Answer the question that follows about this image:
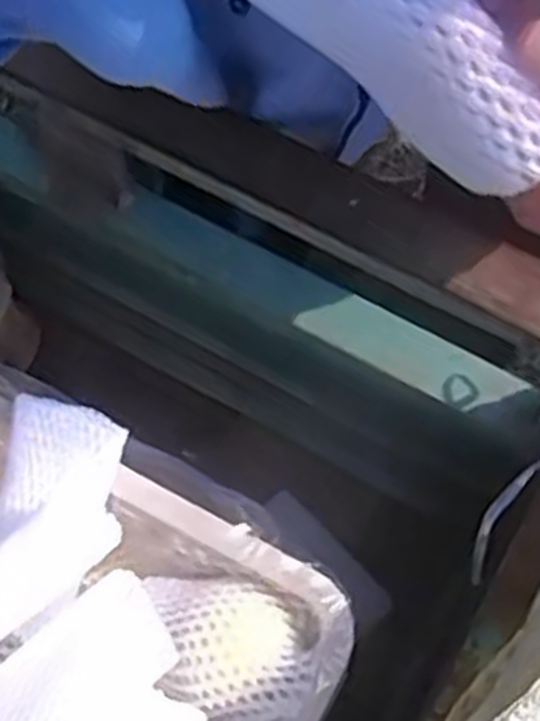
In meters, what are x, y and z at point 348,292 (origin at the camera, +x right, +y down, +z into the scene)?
(0.050, -0.043, 0.629)

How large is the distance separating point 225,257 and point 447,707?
0.314 m

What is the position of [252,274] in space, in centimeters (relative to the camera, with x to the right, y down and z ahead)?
(-1.2, -5.7, 65.7)

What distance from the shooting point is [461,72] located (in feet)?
1.000

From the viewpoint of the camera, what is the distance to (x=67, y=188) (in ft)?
2.143

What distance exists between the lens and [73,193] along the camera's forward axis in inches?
25.80

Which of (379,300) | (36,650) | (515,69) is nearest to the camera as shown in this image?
(515,69)

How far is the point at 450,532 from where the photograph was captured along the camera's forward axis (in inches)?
33.24

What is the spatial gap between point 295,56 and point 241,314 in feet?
1.098

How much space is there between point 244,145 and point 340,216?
6.6 cm

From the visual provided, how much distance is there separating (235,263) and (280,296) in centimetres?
3.7

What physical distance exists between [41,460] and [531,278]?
27.6cm

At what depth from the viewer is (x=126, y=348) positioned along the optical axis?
95.7 centimetres

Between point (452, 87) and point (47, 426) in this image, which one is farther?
point (47, 426)

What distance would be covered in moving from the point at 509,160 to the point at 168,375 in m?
0.669

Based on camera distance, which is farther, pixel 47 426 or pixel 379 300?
pixel 379 300

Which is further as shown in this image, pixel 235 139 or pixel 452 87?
pixel 235 139

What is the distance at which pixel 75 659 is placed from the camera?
50.4cm

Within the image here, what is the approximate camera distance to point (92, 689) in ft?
1.631

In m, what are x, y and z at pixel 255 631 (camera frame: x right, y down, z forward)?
(-0.008, 0.150, 0.539)

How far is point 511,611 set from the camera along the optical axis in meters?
0.544

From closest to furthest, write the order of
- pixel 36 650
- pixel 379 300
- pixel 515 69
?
pixel 515 69 → pixel 36 650 → pixel 379 300

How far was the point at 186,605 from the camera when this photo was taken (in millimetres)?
558
